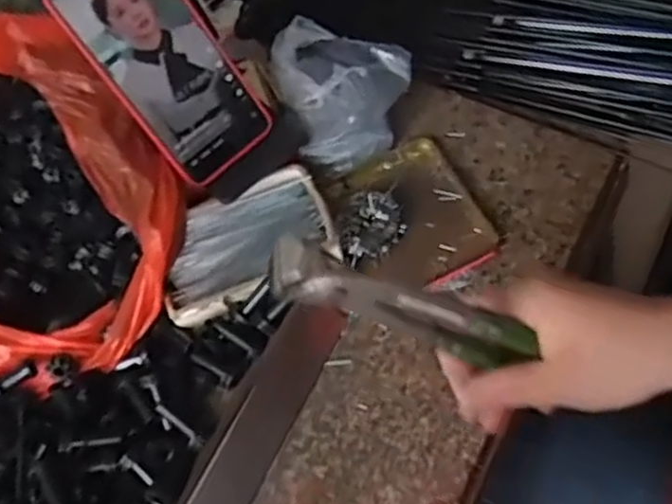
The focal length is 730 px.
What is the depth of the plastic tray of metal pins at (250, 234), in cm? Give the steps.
Edges: (165, 304), (333, 220)
Physical size ≈ 13.3 cm
Apparent size = √((333 − 165)² + (304 − 220)²) = 188 px
Depth = focal length × physical size ÷ apparent size = 730 × 13.3 ÷ 188 = 51.6 cm
